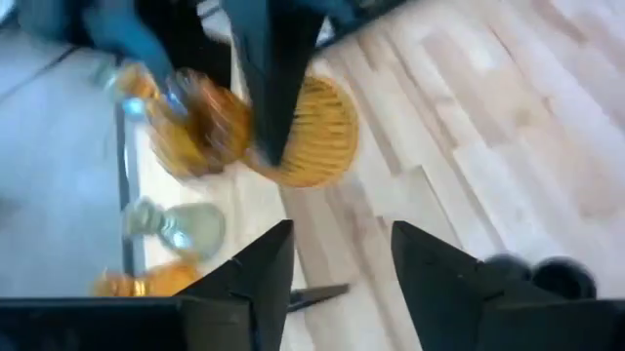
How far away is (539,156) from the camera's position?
1.311 ft

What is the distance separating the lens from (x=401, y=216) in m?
0.438

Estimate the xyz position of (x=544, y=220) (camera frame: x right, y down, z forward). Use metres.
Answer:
(0.275, 0.051, 0.376)

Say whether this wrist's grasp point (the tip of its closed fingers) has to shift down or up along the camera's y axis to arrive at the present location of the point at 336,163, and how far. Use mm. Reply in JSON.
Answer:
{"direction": "up", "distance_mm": 27}

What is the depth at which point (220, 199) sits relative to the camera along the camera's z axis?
1.237 ft

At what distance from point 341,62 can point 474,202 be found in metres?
0.323

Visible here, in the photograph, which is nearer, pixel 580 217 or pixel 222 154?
pixel 222 154

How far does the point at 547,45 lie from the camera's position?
17.34 inches

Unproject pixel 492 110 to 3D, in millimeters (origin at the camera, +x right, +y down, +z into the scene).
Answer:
(248, -95, 439)

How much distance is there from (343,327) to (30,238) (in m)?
2.559

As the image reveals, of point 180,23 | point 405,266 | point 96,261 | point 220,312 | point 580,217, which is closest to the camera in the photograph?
point 220,312

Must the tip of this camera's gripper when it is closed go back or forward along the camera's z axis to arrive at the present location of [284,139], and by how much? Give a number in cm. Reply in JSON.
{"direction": "forward", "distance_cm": 2.0}

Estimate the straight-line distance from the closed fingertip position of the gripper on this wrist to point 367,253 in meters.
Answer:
0.346

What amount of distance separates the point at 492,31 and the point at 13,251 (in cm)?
290.5

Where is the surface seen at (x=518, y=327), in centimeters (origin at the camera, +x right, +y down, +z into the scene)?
(3.2, 2.4, 5.0)

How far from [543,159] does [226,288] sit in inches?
18.00

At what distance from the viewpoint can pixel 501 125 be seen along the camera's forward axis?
16.87 inches

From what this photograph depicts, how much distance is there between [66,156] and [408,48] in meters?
2.573

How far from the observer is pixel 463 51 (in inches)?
19.02

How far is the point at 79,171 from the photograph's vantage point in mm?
2126

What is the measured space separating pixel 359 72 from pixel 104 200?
2000mm

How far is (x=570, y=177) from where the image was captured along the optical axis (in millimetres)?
380

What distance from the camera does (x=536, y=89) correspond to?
0.427 metres

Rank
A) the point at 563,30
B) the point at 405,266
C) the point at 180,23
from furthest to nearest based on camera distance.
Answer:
the point at 563,30
the point at 180,23
the point at 405,266

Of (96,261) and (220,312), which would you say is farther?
(96,261)

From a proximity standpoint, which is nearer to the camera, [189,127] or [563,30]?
[189,127]

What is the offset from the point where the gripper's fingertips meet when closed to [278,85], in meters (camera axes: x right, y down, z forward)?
(-0.024, -0.055, 0.012)
